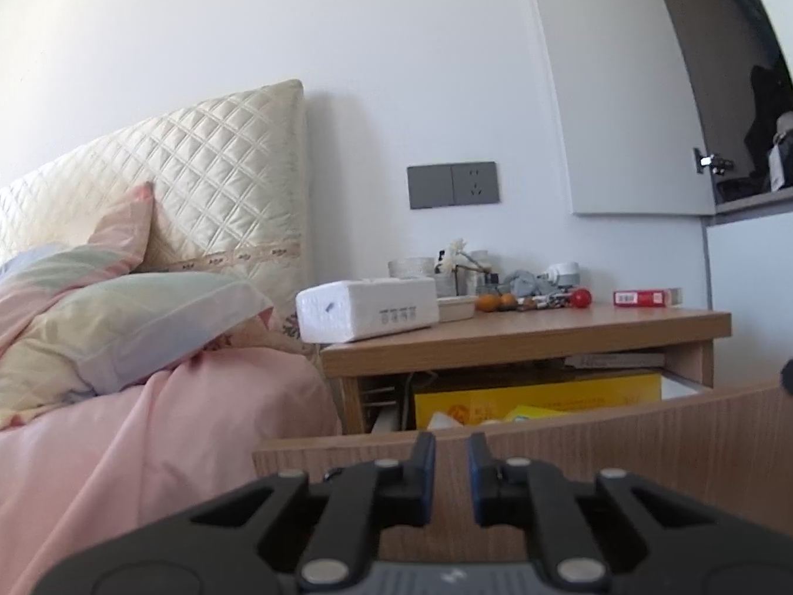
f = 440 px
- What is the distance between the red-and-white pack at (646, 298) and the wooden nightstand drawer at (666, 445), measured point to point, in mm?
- 374 mm.
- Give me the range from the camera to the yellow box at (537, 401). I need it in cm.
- 43.3 cm.
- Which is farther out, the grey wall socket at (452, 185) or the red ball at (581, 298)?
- The grey wall socket.
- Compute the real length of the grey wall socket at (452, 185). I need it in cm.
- 17.7 cm.
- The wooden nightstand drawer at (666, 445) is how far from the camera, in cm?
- 21.0 cm.
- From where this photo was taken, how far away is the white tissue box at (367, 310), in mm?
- 420 mm.
